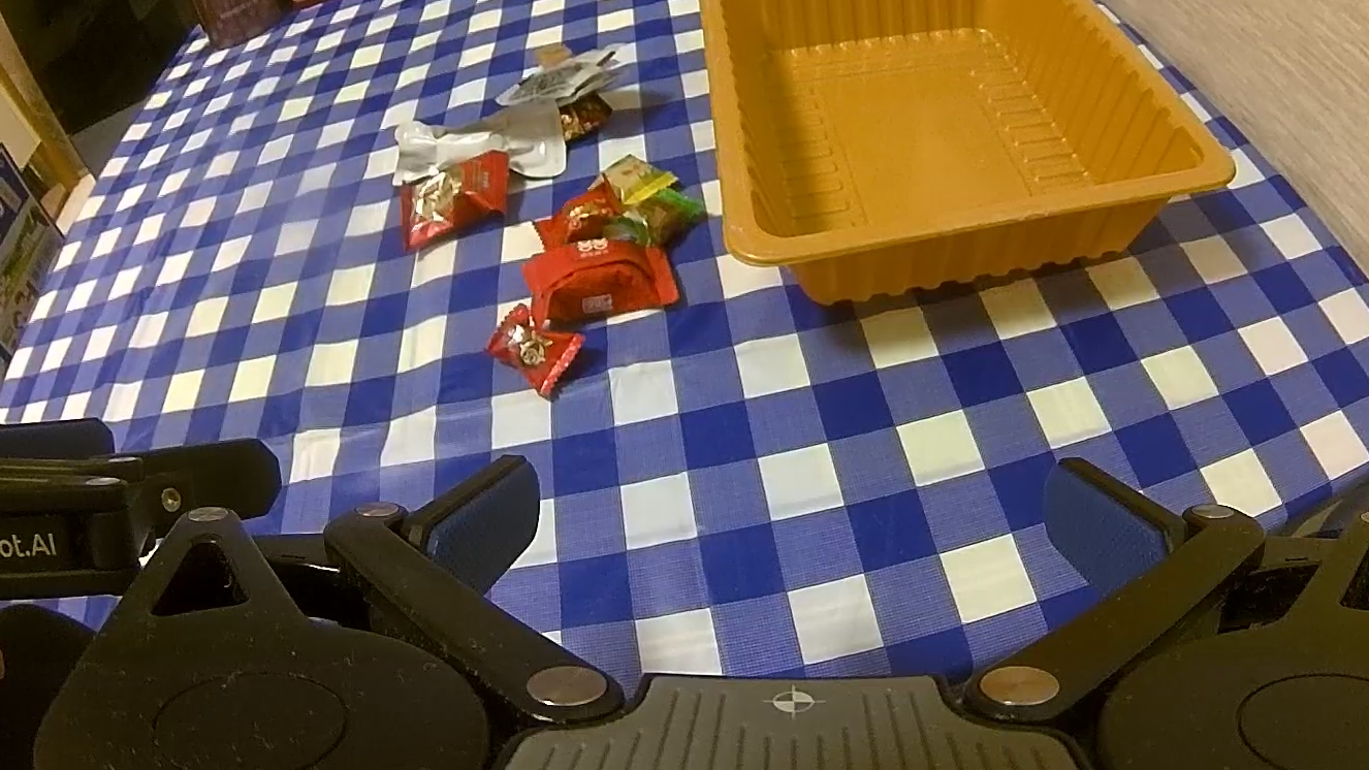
If the orange plastic tray at (928, 111) had to be moved to sit on the centre marker, should it go right or left?
A) right
B) left
B
Swinging the camera to the right, is the orange plastic tray at (928, 111) lost from view earlier or later than the middle of the current shot?
A) earlier
B) later
B
